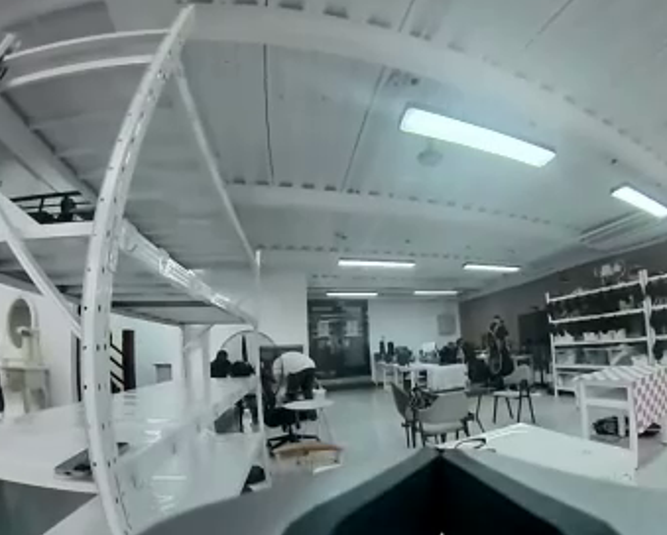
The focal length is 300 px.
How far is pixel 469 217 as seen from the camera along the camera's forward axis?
11.241 feet

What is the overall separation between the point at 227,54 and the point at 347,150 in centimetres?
123.9

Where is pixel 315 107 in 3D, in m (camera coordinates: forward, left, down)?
(2.101, 0.174, -1.159)

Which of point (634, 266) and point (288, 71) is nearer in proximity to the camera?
point (288, 71)

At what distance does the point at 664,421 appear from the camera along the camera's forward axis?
128.7 centimetres

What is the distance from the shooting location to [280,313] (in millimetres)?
5291

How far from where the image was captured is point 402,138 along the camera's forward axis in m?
2.350

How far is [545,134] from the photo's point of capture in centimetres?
191.9

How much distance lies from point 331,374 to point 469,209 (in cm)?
359.1

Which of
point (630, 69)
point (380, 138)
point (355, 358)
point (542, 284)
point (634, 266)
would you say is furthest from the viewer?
point (355, 358)

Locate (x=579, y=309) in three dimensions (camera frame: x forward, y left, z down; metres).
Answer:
(3.520, -3.814, 0.615)

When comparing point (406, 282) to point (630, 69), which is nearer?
point (630, 69)

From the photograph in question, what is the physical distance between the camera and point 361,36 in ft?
4.537

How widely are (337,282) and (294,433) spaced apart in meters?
2.599

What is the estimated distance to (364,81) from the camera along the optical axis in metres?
1.824

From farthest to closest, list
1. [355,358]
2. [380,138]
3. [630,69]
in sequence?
[355,358] > [380,138] > [630,69]

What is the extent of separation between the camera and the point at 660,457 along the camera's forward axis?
1.085 meters

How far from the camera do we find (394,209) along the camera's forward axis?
3.331m

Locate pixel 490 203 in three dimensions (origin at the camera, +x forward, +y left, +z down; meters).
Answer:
(3.216, -1.863, -0.833)

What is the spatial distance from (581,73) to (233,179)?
3.124 metres

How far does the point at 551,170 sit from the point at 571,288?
8.078ft

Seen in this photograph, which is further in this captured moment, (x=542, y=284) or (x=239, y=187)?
(x=542, y=284)

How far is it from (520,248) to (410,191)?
100.96 inches
